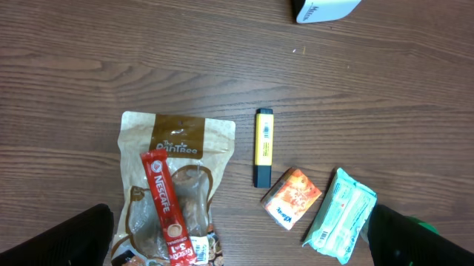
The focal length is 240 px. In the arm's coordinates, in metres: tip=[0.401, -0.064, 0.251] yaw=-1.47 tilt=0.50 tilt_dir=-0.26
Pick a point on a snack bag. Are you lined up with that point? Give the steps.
Snack bag: at (195, 139)
Where the gripper would land: (203, 159)
Error right in the picture: about -0.010 m
Error up in the picture: about 0.027 m
Picture right, in the arm's axes = (cos(yaw), sin(yaw)) = (cos(-1.47), sin(-1.47)) = (0.101, -0.995)
Picture up, in the arm's axes = (-sin(yaw), cos(yaw)) = (0.995, 0.101)
Move = error right * picture right + error up * picture up = -0.010 * (0.101, -0.995) + 0.027 * (0.995, 0.101) = (0.026, 0.013) m
Goal = tip + move = (0.401, -0.064) + (0.026, 0.013) = (0.427, -0.051) m
Length of the move = sqrt(0.026^2 + 0.013^2) = 0.029 m
Lined up (within 0.02 m)? 0.029 >= 0.02, so no
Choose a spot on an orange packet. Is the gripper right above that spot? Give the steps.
Orange packet: at (293, 194)
Where the gripper would land: (203, 159)
Error right in the picture: about 0.129 m
Error up in the picture: about -0.051 m
Picture right, in the arm's axes = (cos(yaw), sin(yaw)) = (cos(-1.47), sin(-1.47)) = (0.101, -0.995)
Picture up, in the arm's axes = (-sin(yaw), cos(yaw)) = (0.995, 0.101)
Move = error right * picture right + error up * picture up = 0.129 * (0.101, -0.995) + (-0.051) * (0.995, 0.101) = (-0.038, -0.134) m
Goal = tip + move = (0.401, -0.064) + (-0.038, -0.134) = (0.363, -0.198) m
Length of the move = sqrt((-0.038)^2 + (-0.134)^2) = 0.139 m
Lined up (within 0.02 m)? 0.139 >= 0.02, so no
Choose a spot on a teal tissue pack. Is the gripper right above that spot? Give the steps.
Teal tissue pack: at (349, 202)
Where the gripper would land: (203, 159)
Error right in the picture: about 0.219 m
Error up in the picture: about -0.066 m
Picture right, in the arm's axes = (cos(yaw), sin(yaw)) = (cos(-1.47), sin(-1.47)) = (0.101, -0.995)
Picture up, in the arm's axes = (-sin(yaw), cos(yaw)) = (0.995, 0.101)
Move = error right * picture right + error up * picture up = 0.219 * (0.101, -0.995) + (-0.066) * (0.995, 0.101) = (-0.044, -0.225) m
Goal = tip + move = (0.401, -0.064) + (-0.044, -0.225) = (0.357, -0.289) m
Length of the move = sqrt((-0.044)^2 + (-0.225)^2) = 0.229 m
Lined up (within 0.02 m)? 0.229 >= 0.02, so no
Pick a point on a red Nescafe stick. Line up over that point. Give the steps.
Red Nescafe stick: at (181, 253)
Where the gripper would land: (203, 159)
Error right in the picture: about -0.026 m
Error up in the picture: about -0.120 m
Picture right, in the arm's axes = (cos(yaw), sin(yaw)) = (cos(-1.47), sin(-1.47)) = (0.101, -0.995)
Picture up, in the arm's axes = (-sin(yaw), cos(yaw)) = (0.995, 0.101)
Move = error right * picture right + error up * picture up = -0.026 * (0.101, -0.995) + (-0.120) * (0.995, 0.101) = (-0.122, 0.014) m
Goal = tip + move = (0.401, -0.064) + (-0.122, 0.014) = (0.279, -0.050) m
Length of the move = sqrt((-0.122)^2 + 0.014^2) = 0.123 m
Lined up before the move (within 0.02 m)? 0.123 >= 0.02, so no
